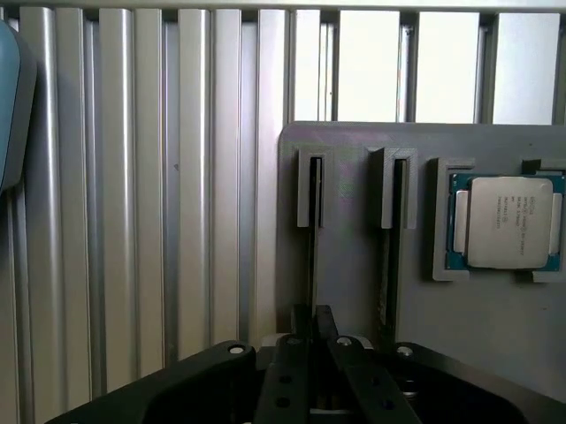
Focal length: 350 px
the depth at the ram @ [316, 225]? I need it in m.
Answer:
0.150 m
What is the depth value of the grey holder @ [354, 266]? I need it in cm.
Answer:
17.3 cm
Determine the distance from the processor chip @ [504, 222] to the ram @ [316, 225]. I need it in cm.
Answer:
8.7 cm
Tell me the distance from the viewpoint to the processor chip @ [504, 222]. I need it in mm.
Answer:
157 mm
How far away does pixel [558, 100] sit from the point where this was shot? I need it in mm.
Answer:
177 mm
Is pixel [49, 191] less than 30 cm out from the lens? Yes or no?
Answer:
yes
